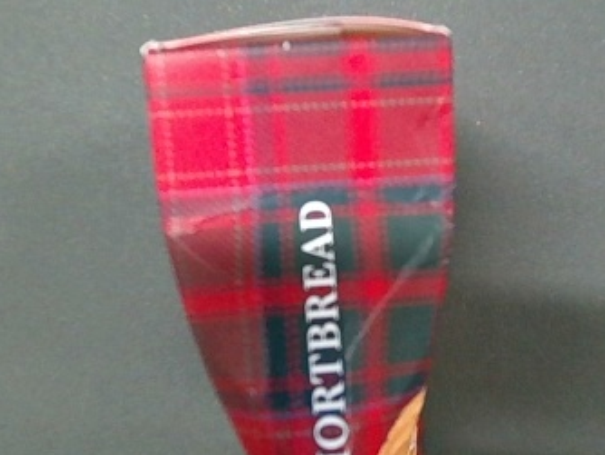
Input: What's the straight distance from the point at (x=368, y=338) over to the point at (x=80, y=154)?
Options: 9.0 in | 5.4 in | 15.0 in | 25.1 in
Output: 5.4 in
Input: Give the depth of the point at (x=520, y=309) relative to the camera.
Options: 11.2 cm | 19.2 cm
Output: 19.2 cm
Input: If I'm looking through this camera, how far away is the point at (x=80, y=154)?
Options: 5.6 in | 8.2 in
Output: 8.2 in
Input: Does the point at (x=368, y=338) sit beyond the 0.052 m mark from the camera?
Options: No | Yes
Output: Yes
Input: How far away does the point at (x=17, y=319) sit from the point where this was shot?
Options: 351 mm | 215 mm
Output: 215 mm
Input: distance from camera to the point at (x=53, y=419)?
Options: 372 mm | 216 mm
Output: 216 mm
